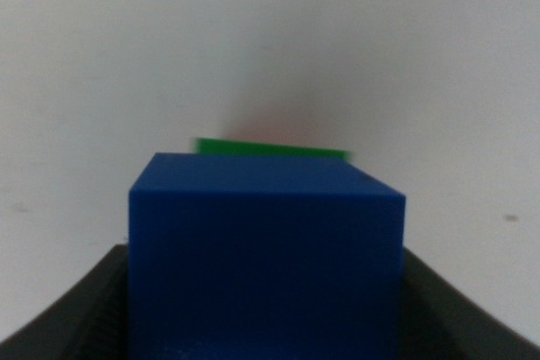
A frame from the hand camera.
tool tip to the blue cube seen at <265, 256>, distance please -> 8 mm.
